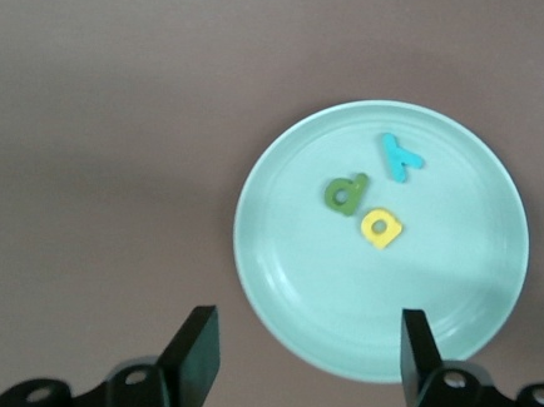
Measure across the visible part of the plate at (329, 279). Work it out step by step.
True size ≈ 20.4 cm
Opposite edges: (242, 285), (518, 193)
Apparent size = √((518 − 242)² + (285 − 193)²) = 291 px
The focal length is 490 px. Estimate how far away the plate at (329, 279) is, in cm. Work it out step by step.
Distance = focal length × true size / apparent size = 490 × 20.4 / 291 = 34.4 cm
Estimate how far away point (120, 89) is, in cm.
36.1
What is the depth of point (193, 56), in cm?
35.0
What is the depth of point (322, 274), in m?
0.362
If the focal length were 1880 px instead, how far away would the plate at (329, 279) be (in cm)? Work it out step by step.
Distance = focal length × true size / apparent size = 1880 × 20.4 / 291 = 131.8 cm
